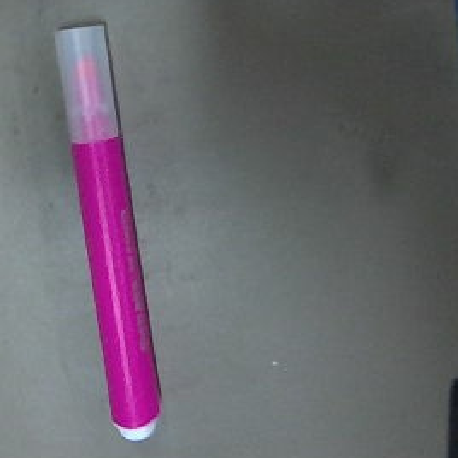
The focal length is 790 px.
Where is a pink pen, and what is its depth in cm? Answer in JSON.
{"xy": [81, 46], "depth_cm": 24.1}
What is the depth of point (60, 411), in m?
0.266
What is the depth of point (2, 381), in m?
0.266
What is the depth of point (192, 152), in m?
0.253
